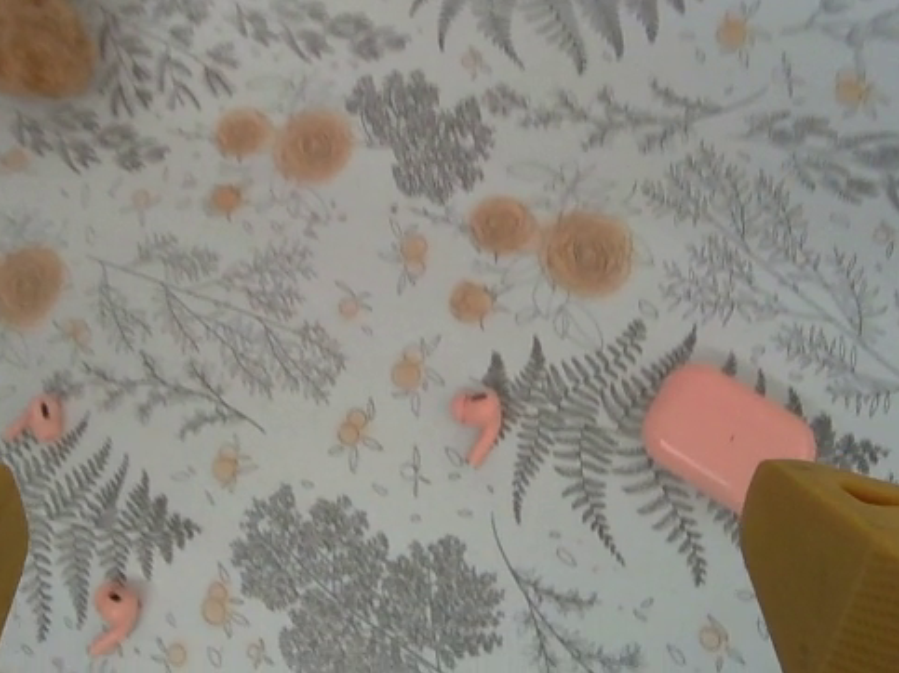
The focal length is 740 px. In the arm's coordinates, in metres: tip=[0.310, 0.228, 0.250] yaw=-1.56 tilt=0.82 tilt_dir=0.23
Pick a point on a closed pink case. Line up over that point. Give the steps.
Closed pink case: pixel (726, 432)
Spot straight below the gripper: (511, 493)
Offset right in the image ≈ 0.085 m
Offset up in the image ≈ 0.021 m
Image right, in the arm's axes = (cos(yaw), sin(yaw)) = (cos(-1.56), sin(-1.56)) = (0.011, -1.000)
Image up, in the arm's axes = (-sin(yaw), cos(yaw)) = (1.000, 0.011)
Move = offset right × image right + offset up × image up = 0.085 × (0.011, -1.000) + 0.021 × (1.000, 0.011) = (0.022, -0.085) m
New position = tip + move = (0.310, 0.228) + (0.022, -0.085) = (0.332, 0.143) m
Length of the move = √(0.022² + (-0.085)²) = 0.088 m
Lined up already (within 0.02 m)? 0.088 ≥ 0.02, so no
